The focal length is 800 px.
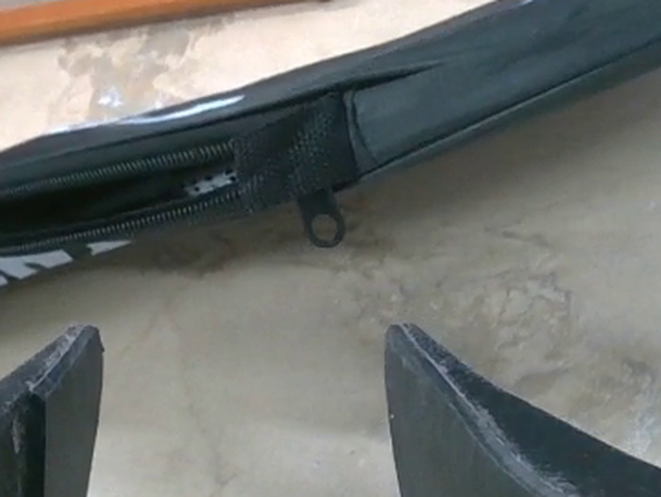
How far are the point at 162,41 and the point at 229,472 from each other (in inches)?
10.73

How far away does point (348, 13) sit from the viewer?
43.5cm

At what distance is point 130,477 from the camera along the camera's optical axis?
33.9cm

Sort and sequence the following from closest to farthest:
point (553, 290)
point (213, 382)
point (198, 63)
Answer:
point (553, 290)
point (213, 382)
point (198, 63)

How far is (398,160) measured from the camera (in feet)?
0.614

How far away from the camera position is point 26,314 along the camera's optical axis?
40.5 cm

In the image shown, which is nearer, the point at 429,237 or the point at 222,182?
the point at 222,182

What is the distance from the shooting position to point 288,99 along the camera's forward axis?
0.190 meters

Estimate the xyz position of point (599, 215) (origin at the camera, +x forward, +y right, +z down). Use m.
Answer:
(0.331, 0.107, -0.013)

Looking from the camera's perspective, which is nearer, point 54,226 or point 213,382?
point 54,226

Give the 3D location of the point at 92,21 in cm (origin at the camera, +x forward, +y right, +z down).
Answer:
(48.2, -14.8, -14.1)

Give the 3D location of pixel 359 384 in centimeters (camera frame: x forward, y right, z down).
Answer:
(32.8, 1.1, 5.5)

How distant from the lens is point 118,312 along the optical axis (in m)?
0.386

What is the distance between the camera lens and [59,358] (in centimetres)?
11.7

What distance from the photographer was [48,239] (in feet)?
0.749

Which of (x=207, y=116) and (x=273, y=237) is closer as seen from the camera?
(x=207, y=116)

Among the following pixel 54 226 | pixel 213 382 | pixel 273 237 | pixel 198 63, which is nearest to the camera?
pixel 54 226

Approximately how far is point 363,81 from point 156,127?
0.059 m

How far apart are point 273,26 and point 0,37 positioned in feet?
0.637

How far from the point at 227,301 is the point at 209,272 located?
2.0 centimetres

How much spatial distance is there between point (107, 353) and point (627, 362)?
0.751 ft

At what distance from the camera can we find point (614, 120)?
351mm
